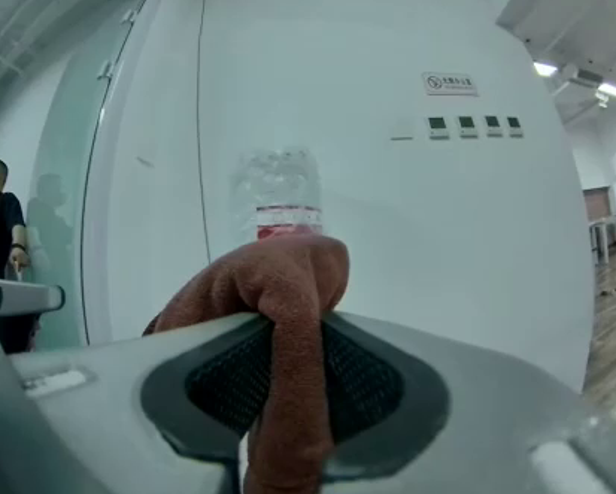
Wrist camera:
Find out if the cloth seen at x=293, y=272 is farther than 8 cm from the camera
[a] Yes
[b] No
a

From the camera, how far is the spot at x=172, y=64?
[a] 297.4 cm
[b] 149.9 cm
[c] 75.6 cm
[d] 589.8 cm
c

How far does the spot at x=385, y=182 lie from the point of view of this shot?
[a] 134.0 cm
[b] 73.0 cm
b

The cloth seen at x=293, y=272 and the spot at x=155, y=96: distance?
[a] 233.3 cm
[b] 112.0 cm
b

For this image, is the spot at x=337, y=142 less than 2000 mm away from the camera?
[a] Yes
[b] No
a

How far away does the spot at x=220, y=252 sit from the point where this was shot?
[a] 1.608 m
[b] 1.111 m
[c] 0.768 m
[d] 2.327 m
c

